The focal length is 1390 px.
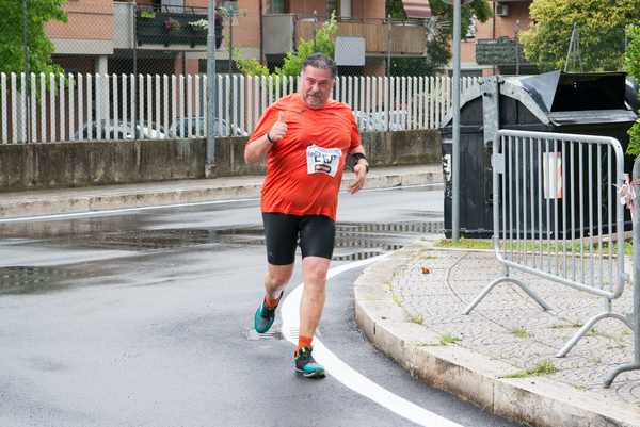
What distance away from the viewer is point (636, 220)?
694cm

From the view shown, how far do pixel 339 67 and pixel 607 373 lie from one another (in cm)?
3906

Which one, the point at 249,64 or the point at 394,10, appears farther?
the point at 394,10

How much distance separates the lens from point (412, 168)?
27.4 m

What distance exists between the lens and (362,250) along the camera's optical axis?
13836 mm

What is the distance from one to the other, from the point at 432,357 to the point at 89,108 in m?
15.3

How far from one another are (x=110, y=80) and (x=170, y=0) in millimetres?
20774

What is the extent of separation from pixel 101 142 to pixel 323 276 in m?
14.8

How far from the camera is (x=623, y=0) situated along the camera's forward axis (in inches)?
1992

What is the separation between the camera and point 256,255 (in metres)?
13.4

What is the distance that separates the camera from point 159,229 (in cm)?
1612

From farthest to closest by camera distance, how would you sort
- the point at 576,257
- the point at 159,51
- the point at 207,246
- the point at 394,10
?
1. the point at 394,10
2. the point at 159,51
3. the point at 207,246
4. the point at 576,257

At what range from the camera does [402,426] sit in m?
6.42

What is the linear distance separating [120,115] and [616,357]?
16205 mm

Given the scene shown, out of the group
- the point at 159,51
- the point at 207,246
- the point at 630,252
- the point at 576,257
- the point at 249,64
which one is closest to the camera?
the point at 576,257

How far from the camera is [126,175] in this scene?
74.0 feet

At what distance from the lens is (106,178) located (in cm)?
2216

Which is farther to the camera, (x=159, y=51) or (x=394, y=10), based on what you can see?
(x=394, y=10)

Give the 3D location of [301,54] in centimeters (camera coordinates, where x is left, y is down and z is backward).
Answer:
(48, -406, -3556)

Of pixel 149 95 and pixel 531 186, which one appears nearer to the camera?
pixel 531 186

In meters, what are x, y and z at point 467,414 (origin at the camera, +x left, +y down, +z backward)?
(-0.72, 0.98, -6.74)

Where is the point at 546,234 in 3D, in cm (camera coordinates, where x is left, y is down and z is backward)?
(-145, 14, -888)

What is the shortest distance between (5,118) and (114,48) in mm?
19164
